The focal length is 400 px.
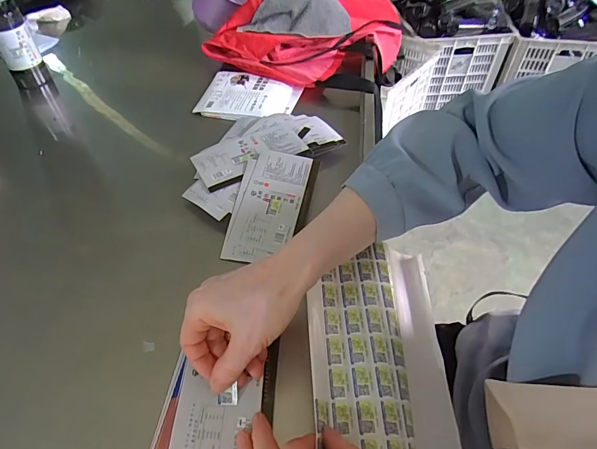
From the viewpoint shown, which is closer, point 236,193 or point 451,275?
point 236,193

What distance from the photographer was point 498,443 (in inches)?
14.45

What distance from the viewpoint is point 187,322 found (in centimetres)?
33.4

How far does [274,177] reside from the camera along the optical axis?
519 millimetres

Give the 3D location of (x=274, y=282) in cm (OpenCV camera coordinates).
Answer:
(-2.0, 4.6, 32.0)

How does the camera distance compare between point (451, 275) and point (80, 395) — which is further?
point (451, 275)

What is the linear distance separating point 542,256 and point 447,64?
862 millimetres

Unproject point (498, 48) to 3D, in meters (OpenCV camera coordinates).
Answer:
(0.820, -0.726, 1.667)

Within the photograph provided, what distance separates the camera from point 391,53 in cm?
85.6

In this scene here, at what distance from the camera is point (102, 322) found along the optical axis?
0.41 metres

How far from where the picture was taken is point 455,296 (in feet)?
4.06

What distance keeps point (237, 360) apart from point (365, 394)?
0.11m

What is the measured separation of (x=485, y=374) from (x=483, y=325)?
0.291 ft

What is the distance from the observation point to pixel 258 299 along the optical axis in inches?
12.66

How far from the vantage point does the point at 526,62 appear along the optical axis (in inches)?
66.55

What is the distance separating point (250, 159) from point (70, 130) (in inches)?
20.29

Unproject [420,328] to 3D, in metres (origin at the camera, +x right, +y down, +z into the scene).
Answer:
(0.127, 0.109, 0.434)

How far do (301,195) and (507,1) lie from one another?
1.84m

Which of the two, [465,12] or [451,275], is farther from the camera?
[465,12]

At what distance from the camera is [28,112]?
74.2cm

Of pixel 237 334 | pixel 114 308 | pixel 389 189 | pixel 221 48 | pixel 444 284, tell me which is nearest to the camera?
pixel 237 334

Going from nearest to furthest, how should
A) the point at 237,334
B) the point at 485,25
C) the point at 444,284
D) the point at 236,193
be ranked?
1. the point at 237,334
2. the point at 236,193
3. the point at 444,284
4. the point at 485,25

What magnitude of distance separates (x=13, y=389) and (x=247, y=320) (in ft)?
0.83
